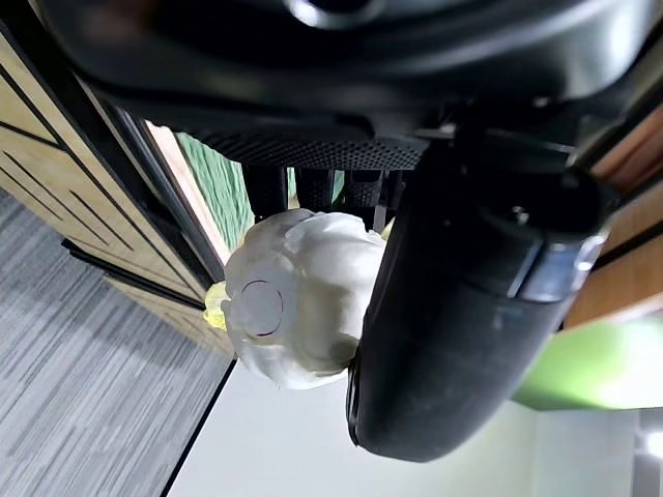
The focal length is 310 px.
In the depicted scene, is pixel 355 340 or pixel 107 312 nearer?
pixel 355 340

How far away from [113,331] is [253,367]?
136.7cm

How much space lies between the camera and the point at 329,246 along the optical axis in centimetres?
10.9

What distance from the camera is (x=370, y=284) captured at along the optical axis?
105mm

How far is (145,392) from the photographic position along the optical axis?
1.542 meters

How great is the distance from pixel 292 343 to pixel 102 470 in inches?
74.85

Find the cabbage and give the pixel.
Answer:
(295, 299)

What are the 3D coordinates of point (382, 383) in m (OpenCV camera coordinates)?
(0.008, 0.025, 0.066)

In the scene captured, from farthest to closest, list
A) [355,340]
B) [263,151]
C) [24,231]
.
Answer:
1. [24,231]
2. [355,340]
3. [263,151]

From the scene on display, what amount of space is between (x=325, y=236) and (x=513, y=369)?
7.3 cm

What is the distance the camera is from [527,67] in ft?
0.137

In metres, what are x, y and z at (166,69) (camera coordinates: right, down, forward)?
(-0.027, -0.029, 0.048)

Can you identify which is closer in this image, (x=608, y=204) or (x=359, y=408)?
(x=608, y=204)

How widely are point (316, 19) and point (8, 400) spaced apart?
132.4 cm

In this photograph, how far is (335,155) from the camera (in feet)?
0.250

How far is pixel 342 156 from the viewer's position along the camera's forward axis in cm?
7.6

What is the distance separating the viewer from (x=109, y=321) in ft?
3.745

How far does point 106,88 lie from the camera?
0.052 metres
